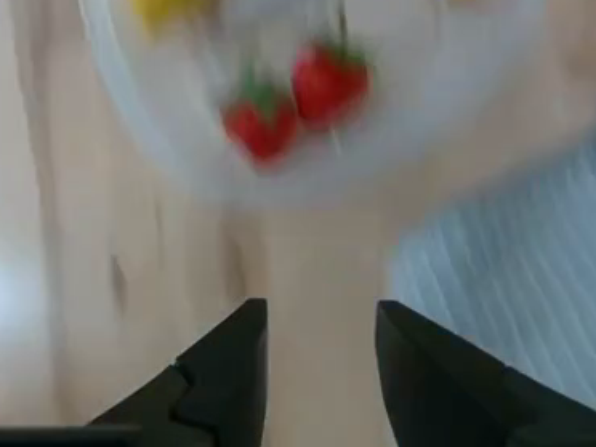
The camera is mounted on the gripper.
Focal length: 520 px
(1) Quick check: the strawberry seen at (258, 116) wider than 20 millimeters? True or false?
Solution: true
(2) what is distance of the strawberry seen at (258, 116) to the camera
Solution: 0.245 meters
